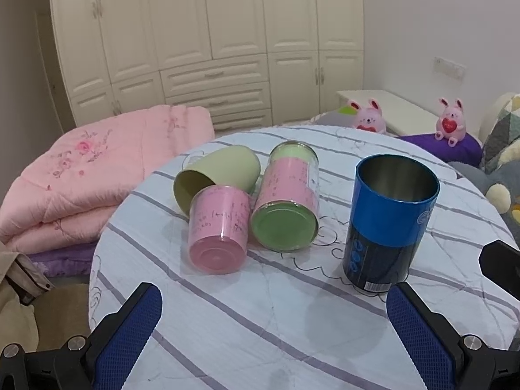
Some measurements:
Input: Tell me the width of the pink cup seen at (220,209) in the real world. Give it in centimetres.
Output: 5.6 cm
Input: real length of the pink cup seen at (220,209) (centimetres)?
Output: 8.9 cm
Input: I want to know how far the pink quilt seen at (63,199) is from the pale green cup seen at (235,165). Give it in centimetres.
Output: 76.3 cm
Input: What's the straight distance from the pink cup seen at (220,209) over to the blue-and-black cup seen at (387,185) (centimetres)?
Output: 15.3 cm
